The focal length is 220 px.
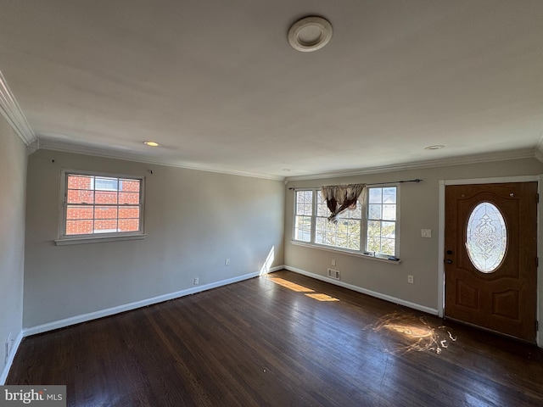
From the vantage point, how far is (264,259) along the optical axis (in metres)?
5.54

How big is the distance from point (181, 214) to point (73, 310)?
1.95 m

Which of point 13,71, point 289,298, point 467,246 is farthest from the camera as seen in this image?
point 289,298

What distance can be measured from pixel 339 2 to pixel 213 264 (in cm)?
448

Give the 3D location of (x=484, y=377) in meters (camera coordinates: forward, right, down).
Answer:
(2.24, 2.12, 1.74)

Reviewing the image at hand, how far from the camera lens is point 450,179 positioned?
3.41 meters

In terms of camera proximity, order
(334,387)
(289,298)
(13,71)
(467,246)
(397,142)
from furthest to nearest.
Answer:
(289,298), (467,246), (397,142), (334,387), (13,71)

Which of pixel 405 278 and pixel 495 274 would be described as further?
pixel 405 278

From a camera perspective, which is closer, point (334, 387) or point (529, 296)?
point (334, 387)

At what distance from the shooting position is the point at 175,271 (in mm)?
4039

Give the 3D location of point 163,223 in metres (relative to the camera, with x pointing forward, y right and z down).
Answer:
(3.88, -1.87, 0.34)

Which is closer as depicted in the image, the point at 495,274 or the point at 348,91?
the point at 348,91

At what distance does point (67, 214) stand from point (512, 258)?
591 cm

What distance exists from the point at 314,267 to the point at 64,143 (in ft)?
16.1

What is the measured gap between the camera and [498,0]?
0.78 m

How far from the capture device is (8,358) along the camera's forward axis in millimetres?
2162

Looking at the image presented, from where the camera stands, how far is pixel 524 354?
2.59 metres

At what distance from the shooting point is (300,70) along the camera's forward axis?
1.24m

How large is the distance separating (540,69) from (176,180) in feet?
13.9

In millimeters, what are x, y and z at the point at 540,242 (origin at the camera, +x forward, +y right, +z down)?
(2744, 3280, 482)

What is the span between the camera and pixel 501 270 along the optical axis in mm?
2986

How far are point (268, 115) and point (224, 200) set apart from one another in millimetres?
3088

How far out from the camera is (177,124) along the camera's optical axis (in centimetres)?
212
